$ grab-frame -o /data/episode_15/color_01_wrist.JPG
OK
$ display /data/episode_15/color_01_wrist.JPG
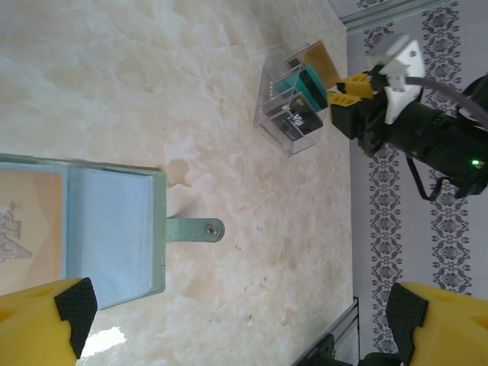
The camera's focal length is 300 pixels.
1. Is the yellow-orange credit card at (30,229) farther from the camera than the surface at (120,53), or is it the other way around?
The surface at (120,53)
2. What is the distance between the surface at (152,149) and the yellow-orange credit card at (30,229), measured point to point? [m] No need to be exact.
0.11 meters
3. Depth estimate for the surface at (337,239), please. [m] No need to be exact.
0.65 meters
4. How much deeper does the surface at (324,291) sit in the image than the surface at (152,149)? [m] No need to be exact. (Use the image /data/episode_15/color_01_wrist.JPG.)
0.32 meters
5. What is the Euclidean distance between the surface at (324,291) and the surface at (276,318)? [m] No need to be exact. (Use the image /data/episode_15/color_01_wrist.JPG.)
0.19 meters
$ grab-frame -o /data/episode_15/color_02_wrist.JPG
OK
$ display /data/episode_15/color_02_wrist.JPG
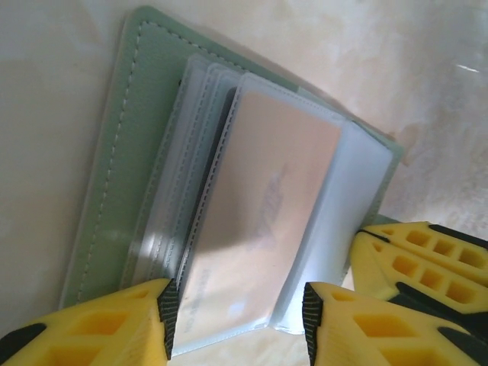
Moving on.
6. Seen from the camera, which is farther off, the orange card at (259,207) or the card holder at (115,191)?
The orange card
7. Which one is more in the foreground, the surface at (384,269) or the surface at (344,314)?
The surface at (344,314)
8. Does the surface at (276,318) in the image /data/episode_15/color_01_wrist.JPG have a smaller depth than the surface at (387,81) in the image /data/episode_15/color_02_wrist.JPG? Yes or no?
No
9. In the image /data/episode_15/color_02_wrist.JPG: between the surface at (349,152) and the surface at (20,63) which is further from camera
The surface at (349,152)
